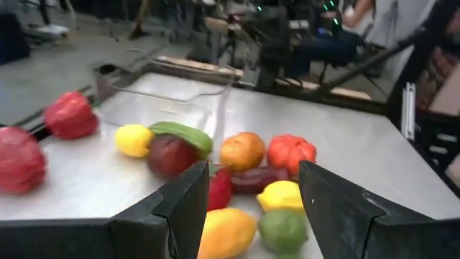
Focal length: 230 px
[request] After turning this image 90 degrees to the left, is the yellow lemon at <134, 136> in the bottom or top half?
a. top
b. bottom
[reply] b
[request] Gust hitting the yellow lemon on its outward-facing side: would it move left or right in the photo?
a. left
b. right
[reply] b
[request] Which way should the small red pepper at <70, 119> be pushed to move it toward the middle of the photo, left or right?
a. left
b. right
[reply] b
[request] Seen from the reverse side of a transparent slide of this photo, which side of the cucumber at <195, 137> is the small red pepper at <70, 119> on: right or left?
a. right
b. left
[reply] a
